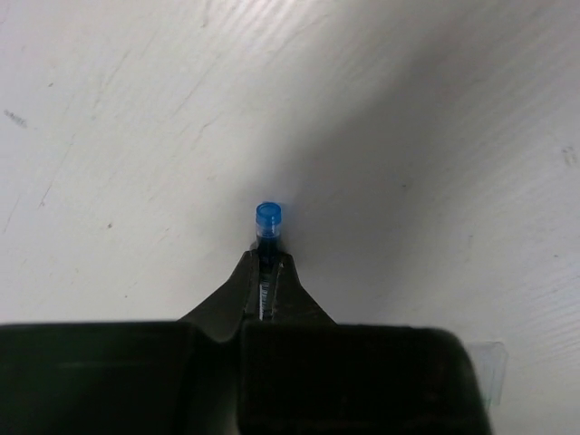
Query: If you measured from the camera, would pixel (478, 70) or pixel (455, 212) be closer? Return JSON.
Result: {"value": "pixel (478, 70)"}
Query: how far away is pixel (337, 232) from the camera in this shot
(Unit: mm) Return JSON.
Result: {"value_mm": 138}
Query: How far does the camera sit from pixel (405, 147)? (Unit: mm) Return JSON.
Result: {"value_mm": 115}
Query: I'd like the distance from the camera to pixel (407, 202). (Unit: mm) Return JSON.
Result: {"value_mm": 126}
